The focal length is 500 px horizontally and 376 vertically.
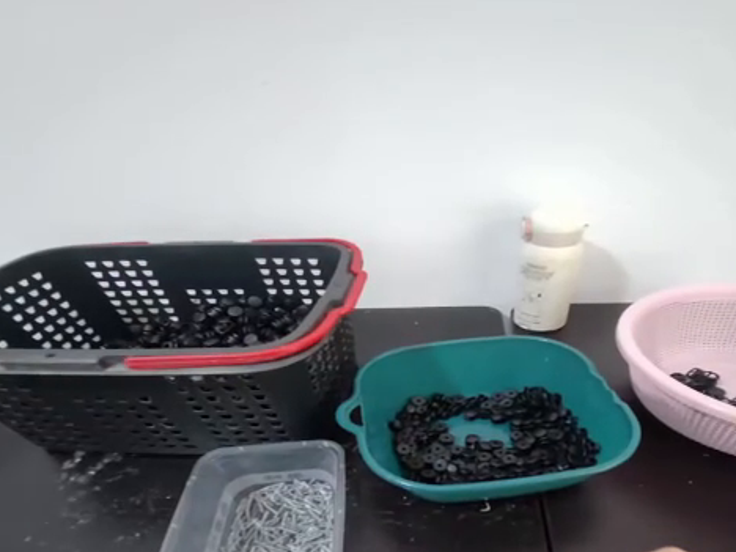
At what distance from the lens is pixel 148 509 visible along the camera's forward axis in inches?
15.92

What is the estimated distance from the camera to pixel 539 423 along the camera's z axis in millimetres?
412

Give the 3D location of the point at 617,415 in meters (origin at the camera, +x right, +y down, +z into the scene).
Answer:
(0.194, 0.139, 0.348)

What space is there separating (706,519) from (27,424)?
2.056 ft

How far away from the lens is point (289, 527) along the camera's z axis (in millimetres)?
349

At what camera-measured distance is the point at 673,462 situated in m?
0.385

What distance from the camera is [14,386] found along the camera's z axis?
415mm

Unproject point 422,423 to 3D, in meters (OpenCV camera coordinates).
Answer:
(0.053, 0.187, 0.452)

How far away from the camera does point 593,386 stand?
15.60 inches

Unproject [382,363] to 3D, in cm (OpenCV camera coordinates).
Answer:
(1.5, 11.2, 47.6)

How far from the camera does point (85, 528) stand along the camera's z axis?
387mm

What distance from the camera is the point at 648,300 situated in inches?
19.38

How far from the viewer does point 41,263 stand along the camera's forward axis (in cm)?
58.0
